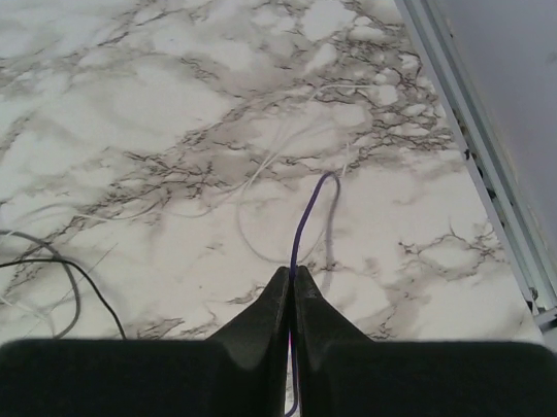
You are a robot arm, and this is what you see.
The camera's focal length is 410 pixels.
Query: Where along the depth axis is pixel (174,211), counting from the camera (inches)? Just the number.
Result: 14.3
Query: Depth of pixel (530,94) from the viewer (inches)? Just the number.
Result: 15.2
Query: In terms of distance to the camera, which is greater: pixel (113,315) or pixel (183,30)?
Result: pixel (183,30)
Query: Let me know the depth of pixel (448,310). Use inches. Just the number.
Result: 14.2
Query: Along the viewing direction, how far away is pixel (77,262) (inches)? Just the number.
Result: 13.7
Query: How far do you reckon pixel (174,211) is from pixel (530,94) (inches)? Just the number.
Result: 14.1
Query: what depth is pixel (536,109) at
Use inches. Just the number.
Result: 15.2
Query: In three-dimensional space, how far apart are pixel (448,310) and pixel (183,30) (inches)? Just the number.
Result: 14.3
